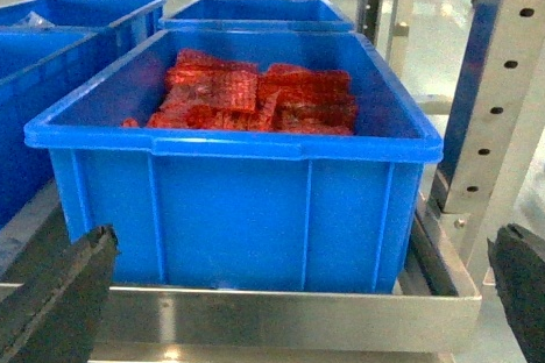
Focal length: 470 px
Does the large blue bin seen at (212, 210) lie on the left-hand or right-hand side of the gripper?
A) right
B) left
B
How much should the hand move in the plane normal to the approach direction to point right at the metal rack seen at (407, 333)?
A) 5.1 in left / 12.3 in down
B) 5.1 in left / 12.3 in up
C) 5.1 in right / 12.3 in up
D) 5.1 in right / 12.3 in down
D
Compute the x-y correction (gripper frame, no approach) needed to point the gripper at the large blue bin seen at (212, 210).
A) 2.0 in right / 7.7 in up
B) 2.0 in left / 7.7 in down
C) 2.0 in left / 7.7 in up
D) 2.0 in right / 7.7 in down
B
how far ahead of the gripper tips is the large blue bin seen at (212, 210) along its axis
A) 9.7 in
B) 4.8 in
A
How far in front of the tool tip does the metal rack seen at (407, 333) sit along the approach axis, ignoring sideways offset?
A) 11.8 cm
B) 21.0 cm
B
